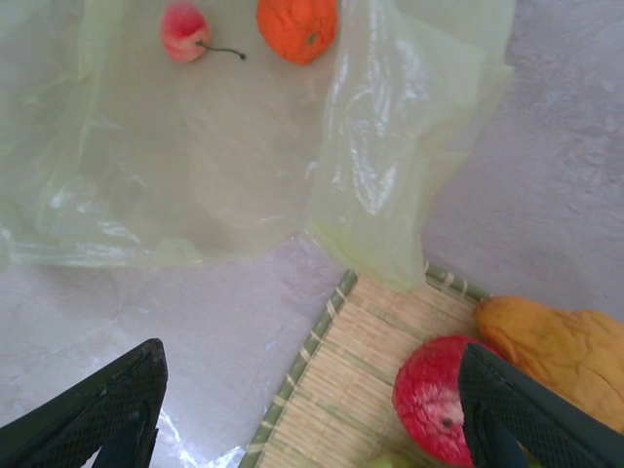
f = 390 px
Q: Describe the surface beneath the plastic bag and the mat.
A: It is a smooth, light grey surface with a slightly mottled look.
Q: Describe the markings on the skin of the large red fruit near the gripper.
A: It is red with pale yellowish speckles and streaks.
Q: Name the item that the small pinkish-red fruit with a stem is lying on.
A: a translucent plastic bag
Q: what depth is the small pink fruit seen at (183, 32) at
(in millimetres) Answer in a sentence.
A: The camera is separated from the small pink fruit seen at (183, 32) by 288mm.
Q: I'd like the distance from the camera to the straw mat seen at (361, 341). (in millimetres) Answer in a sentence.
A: Relative to the camera, the straw mat seen at (361, 341) sits at a depth of 251mm.
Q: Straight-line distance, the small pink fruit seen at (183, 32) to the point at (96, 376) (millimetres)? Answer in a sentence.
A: The point at (96, 376) lies at a distance from the small pink fruit seen at (183, 32) of about 284mm.
